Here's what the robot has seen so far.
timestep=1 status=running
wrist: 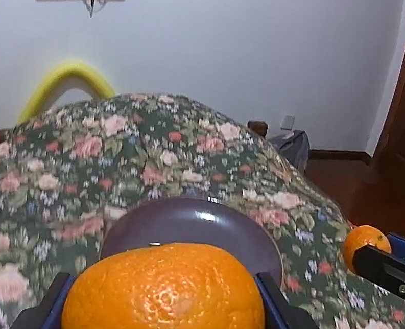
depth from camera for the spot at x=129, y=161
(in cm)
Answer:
55.3 cm
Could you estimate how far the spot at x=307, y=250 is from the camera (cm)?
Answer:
37.4 cm
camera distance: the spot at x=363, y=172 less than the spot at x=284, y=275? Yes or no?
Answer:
no
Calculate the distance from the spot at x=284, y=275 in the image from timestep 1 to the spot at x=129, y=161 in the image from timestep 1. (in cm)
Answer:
34.2 cm
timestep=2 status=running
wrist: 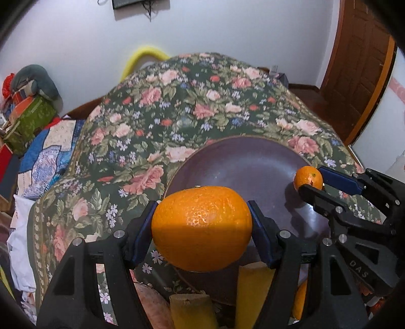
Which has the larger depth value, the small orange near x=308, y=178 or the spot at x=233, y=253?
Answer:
the small orange near x=308, y=178
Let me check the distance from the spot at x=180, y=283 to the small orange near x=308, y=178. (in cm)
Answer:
16.0 cm
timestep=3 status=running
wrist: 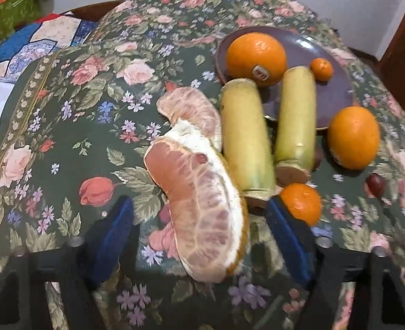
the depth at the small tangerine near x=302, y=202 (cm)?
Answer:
13.3 cm
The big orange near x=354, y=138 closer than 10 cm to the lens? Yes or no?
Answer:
no
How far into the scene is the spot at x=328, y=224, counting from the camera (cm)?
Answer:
15.0 cm
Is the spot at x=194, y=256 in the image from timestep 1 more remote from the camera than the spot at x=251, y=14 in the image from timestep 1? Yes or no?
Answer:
no
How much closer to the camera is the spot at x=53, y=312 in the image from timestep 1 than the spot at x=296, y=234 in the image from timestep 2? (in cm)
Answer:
5.8 cm
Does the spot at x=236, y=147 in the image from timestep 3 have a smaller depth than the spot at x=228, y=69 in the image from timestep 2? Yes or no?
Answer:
yes
